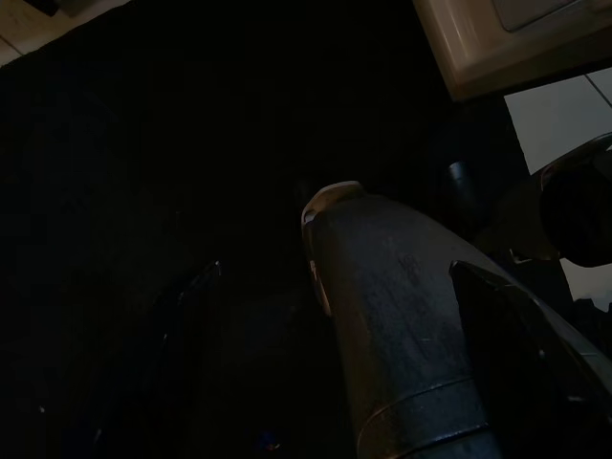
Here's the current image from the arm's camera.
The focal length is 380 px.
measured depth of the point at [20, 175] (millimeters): 568
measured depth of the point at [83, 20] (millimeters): 529
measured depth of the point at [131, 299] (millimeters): 618
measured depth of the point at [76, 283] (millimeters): 606
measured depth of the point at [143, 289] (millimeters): 616
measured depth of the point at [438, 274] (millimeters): 133
